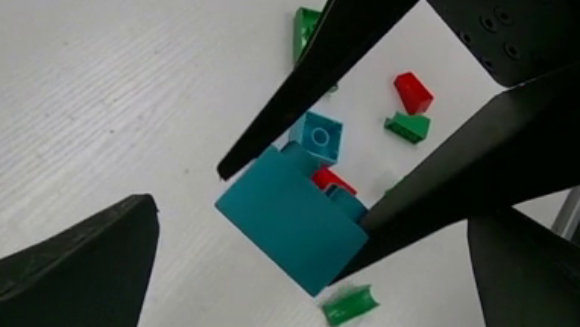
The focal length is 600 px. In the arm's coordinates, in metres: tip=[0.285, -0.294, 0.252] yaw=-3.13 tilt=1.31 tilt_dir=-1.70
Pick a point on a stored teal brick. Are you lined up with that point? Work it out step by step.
Stored teal brick: pixel (307, 231)
Spot straight below the gripper: (307, 207)
Gap right in the picture ~ -0.004 m
Gap up in the picture ~ -0.009 m
Picture right, in the arm's axes = (cos(yaw), sin(yaw)) = (cos(-3.13), sin(-3.13)) = (-1.000, -0.012)
Picture up, in the arm's axes = (-sin(yaw), cos(yaw)) = (0.012, -1.000)
Move = gap right * picture right + gap up * picture up = -0.004 * (-1.000, -0.012) + (-0.009) * (0.012, -1.000) = (0.004, 0.009) m
Target = tip + move = (0.285, -0.294) + (0.004, 0.009) = (0.289, -0.285) m
Distance to move = sqrt(0.004**2 + 0.009**2) = 0.010 m
Lined up (within 0.02 m)? 0.010 < 0.02, so yes
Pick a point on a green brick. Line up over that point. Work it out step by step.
Green brick: pixel (409, 126)
Spot straight below the gripper: (307, 207)
Gap right in the picture ~ 0.190 m
Gap up in the picture ~ 0.147 m
Picture right, in the arm's axes = (cos(yaw), sin(yaw)) = (cos(-3.13), sin(-3.13)) = (-1.000, -0.012)
Picture up, in the arm's axes = (-sin(yaw), cos(yaw)) = (0.012, -1.000)
Move = gap right * picture right + gap up * picture up = 0.190 * (-1.000, -0.012) + 0.147 * (0.012, -1.000) = (-0.188, -0.149) m
Target = tip + move = (0.285, -0.294) + (-0.188, -0.149) = (0.097, -0.443) m
Distance to move = sqrt((-0.188)**2 + (-0.149)**2) = 0.240 m
Already lined up (within 0.02 m)? 0.240 >= 0.02, so no
